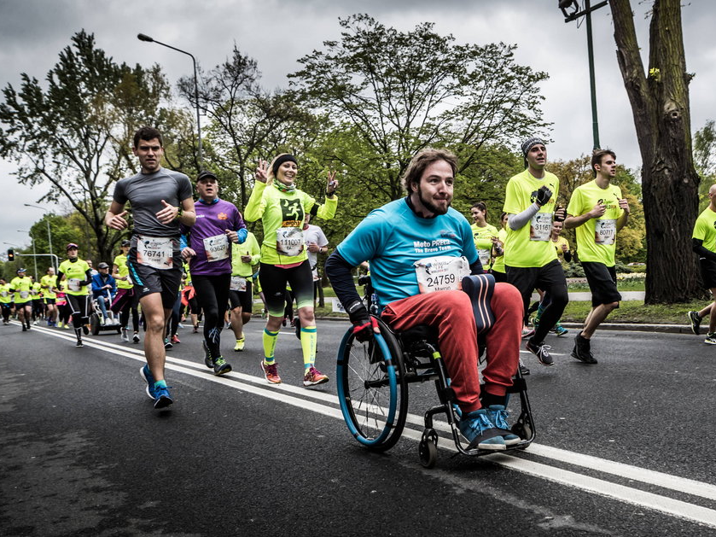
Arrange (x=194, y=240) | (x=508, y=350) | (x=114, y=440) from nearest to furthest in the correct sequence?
1. (x=508, y=350)
2. (x=114, y=440)
3. (x=194, y=240)

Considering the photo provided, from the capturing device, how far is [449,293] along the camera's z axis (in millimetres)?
3082

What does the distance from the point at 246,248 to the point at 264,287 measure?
396 centimetres

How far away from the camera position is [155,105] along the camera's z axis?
31.2 meters

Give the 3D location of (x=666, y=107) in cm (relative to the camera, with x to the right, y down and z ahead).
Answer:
(565, -295, 1164)

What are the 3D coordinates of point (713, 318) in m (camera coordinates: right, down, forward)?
(4.29, 0.60, 7.68)

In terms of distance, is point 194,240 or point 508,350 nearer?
point 508,350

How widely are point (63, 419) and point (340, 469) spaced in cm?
284

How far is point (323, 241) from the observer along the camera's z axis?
35.0ft

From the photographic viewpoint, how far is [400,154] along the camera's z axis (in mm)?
22065

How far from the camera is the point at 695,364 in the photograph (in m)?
6.12

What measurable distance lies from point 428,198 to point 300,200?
122 inches

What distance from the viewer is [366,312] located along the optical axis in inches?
129

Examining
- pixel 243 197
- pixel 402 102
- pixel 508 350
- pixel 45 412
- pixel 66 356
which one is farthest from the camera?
pixel 243 197

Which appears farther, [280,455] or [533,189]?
[533,189]

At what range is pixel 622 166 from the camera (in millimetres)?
61079

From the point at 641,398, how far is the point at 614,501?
2.28 m

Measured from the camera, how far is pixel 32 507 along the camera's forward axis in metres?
2.97

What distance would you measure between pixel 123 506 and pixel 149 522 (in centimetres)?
30

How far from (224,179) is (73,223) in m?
38.7

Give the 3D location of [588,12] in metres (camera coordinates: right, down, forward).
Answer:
(4.88, -5.43, 13.46)

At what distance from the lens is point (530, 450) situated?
10.9 ft

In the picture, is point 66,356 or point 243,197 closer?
point 66,356
